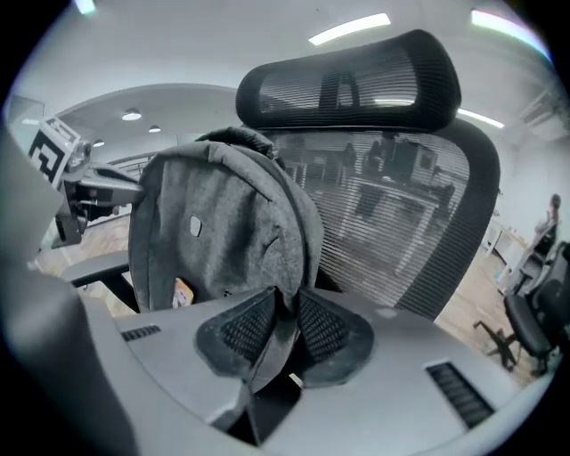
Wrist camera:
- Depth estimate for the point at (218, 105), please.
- 185.0 in.
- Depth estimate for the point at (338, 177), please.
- 7.2 in.
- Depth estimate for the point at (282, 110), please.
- 7.8 in.
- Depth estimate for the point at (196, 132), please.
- 208.9 in.
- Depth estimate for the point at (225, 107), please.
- 194.6 in.
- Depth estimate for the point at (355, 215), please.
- 6.7 in.
